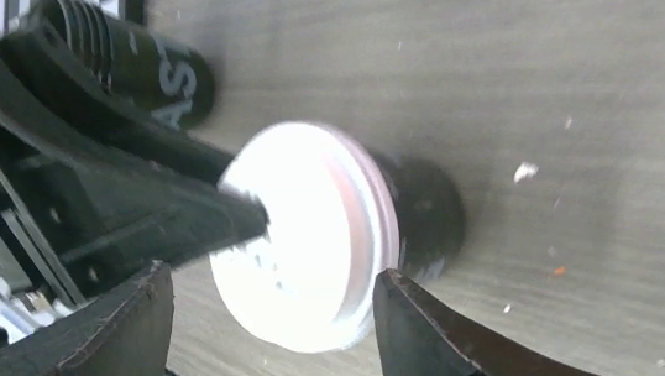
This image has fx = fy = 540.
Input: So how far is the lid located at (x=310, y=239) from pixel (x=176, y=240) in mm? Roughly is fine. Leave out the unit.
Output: 57
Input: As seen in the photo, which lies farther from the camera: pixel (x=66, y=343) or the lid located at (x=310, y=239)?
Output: lid located at (x=310, y=239)
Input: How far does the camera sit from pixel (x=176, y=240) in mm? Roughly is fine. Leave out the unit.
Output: 210
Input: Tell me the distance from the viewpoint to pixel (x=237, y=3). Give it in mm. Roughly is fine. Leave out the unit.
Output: 384
